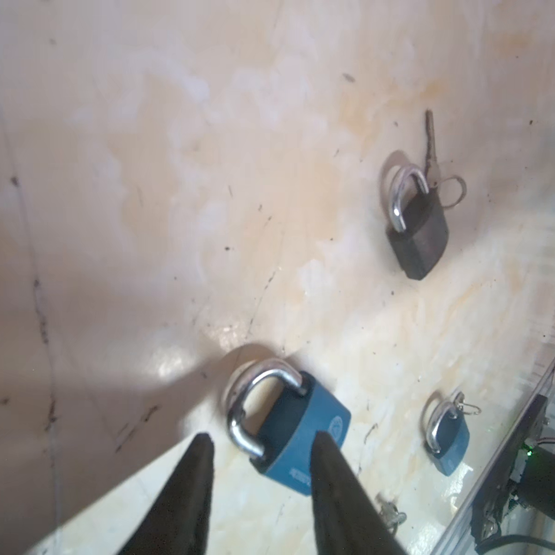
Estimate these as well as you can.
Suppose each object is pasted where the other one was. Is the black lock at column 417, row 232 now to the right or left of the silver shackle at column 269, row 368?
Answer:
Left
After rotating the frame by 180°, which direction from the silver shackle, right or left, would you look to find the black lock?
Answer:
Left
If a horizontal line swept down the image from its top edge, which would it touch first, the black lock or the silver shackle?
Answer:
The black lock
